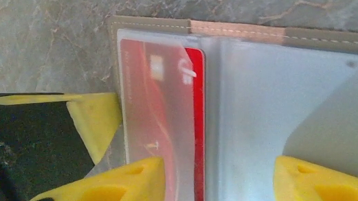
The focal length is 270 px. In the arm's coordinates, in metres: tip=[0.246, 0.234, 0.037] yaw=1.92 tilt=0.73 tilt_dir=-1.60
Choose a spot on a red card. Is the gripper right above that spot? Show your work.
Red card: at (161, 125)
Where the gripper would land: (247, 149)
Offset right in the image ~ -0.046 m
Offset up in the image ~ 0.000 m
Image right, in the arm's axes = (cos(yaw), sin(yaw)) = (cos(1.92), sin(1.92)) = (-0.342, 0.940)
Image up, in the arm's axes = (-sin(yaw), cos(yaw)) = (-0.940, -0.342)
Move = offset right * image right + offset up * image up = -0.046 * (-0.342, 0.940) + 0.000 * (-0.940, -0.342) = (0.016, -0.043) m
Target = tip + move = (0.246, 0.234) + (0.016, -0.043) = (0.262, 0.191) m
Distance to move = sqrt(0.016**2 + (-0.043)**2) = 0.046 m
Lined up (within 0.02 m)? 0.046 >= 0.02, so no
